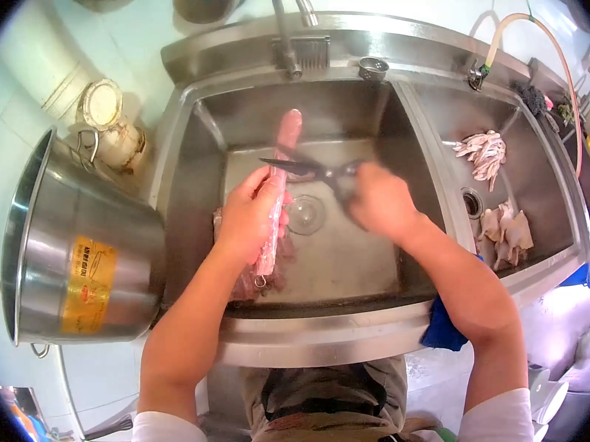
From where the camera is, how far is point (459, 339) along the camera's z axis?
0.819 ft

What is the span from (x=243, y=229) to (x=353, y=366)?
396mm

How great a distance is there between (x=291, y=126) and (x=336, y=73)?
1.070ft

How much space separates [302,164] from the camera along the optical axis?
295mm

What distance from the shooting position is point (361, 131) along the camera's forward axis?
1.989ft

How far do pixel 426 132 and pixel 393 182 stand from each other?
0.205 m

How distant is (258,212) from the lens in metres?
0.268

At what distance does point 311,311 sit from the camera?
502 mm

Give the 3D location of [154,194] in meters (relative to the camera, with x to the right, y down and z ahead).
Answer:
(-0.282, -0.052, 0.392)

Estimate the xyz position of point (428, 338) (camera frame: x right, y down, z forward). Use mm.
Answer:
(201, 180, 266)

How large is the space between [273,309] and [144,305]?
31.5 cm

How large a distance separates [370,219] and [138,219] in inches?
13.25

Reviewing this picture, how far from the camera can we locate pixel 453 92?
0.495 m

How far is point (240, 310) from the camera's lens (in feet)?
1.648

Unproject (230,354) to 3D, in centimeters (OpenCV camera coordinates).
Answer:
(-15.6, 32.2, 46.5)

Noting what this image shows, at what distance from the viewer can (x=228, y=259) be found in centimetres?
25.8

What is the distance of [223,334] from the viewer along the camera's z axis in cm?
49.5
